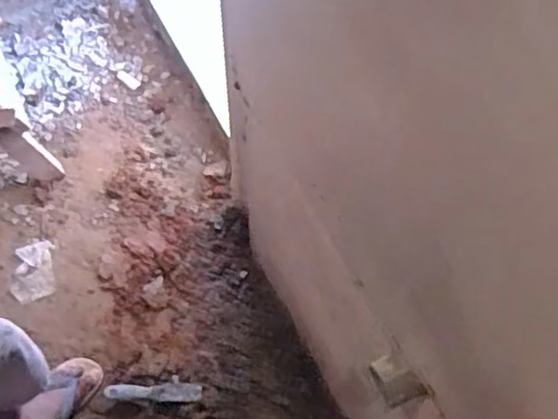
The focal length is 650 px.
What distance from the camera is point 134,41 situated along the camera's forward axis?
175.6 cm

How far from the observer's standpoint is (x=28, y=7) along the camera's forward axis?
172.9 centimetres

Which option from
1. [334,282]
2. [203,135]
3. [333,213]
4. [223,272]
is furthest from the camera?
[203,135]

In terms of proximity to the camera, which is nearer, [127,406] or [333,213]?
[333,213]

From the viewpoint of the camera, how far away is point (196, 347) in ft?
4.505

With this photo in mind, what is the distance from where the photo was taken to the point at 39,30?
177.4 cm

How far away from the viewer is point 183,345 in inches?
54.10

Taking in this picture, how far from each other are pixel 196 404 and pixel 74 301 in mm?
357

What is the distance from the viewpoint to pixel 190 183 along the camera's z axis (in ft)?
5.113

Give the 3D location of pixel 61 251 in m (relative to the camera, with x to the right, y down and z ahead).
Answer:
(-0.494, 0.096, 1.465)

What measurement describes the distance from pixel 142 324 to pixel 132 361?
0.264 ft

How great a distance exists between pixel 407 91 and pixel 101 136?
1329 millimetres

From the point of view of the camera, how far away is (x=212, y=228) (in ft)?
4.954

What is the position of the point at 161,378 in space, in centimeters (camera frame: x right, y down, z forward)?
(-24.1, 34.5, 134.2)

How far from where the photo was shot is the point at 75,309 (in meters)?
1.410

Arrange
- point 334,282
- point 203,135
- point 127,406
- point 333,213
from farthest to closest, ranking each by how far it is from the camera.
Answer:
point 203,135 → point 127,406 → point 334,282 → point 333,213

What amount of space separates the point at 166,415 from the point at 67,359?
244mm

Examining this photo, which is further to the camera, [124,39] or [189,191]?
[124,39]

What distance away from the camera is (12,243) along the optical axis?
1.469 meters

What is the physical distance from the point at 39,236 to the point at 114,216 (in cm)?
17.6

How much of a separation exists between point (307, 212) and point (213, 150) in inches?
29.24

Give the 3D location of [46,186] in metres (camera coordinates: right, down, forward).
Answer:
(-0.561, -0.055, 1.553)
